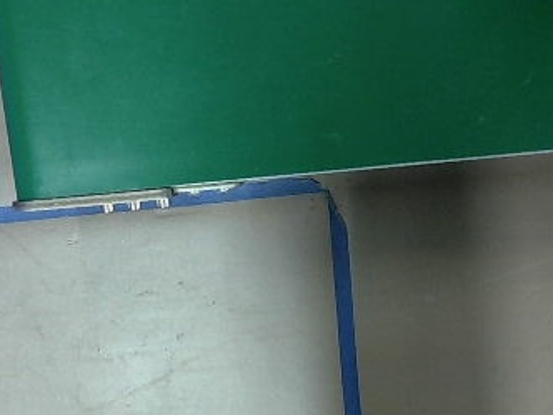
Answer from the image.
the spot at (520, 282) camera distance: 0.454 m
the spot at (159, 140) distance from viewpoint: 0.378 m
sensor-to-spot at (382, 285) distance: 0.454 m
